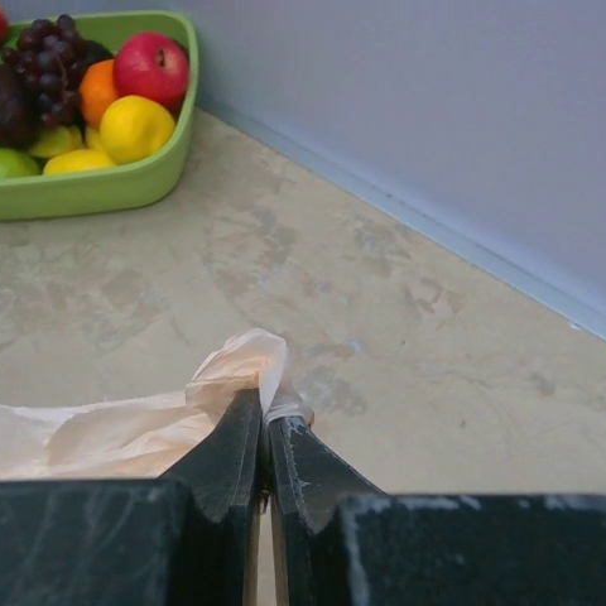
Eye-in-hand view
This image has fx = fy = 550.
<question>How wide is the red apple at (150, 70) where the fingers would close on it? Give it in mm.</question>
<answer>74</answer>
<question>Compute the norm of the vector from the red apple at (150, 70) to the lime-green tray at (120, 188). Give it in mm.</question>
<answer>120</answer>
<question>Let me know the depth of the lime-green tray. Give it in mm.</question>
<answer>553</answer>
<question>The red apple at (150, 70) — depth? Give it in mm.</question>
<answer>541</answer>
